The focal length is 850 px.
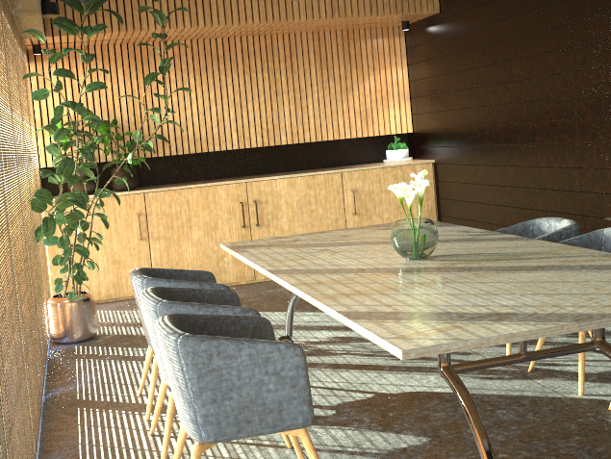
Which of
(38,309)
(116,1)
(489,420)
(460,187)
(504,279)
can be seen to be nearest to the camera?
(504,279)

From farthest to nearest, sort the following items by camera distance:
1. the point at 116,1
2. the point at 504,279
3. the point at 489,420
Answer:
1. the point at 116,1
2. the point at 489,420
3. the point at 504,279

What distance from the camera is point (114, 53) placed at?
10.5m

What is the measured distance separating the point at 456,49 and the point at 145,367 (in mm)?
5742

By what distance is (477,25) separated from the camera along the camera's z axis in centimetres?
940

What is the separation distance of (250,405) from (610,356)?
1.76 m

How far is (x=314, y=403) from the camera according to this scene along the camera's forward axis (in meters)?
5.68

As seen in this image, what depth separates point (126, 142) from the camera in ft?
33.0

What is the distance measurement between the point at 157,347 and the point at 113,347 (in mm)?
3063

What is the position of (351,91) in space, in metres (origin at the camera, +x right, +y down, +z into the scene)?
(0.61, -1.82, 11.22)

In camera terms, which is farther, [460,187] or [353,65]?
[353,65]

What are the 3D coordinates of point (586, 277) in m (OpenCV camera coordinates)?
(1.40, 0.24, 4.33)

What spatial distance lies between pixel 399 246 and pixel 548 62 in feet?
12.4

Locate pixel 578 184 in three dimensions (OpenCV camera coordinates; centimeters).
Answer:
(252, -42, 796)

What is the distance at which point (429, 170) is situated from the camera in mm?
10962

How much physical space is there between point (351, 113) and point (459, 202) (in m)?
1.93

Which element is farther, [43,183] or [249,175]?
[249,175]

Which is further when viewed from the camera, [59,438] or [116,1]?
[116,1]

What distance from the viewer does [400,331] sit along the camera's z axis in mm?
3549

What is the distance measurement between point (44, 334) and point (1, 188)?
3.24 metres

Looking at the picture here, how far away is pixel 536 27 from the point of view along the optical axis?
27.2 ft

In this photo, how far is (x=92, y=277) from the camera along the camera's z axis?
993 centimetres

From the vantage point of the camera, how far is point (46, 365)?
23.9 feet
